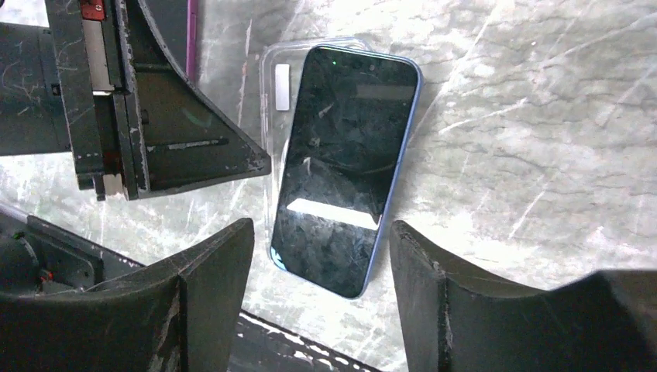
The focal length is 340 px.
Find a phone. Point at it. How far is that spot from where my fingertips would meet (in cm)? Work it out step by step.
Where the fingertips would meet: pixel (321, 226), depth ≈ 14.9 cm
Phone: pixel (359, 89), depth ≈ 19.0 cm
Ahead = object depth − fingertip depth = 19.0 − 14.9 = 4.1 cm
Right of the fingertips ≈ 2.0 cm
Down from the fingertips ≈ -7.2 cm
Distance = √(ahead² + right² + down²) = √(4.1² + 2.0² + (-7.2)²) = 8.5 cm
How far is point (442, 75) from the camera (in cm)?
18.9
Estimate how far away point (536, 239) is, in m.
0.185
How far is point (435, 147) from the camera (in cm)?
19.7
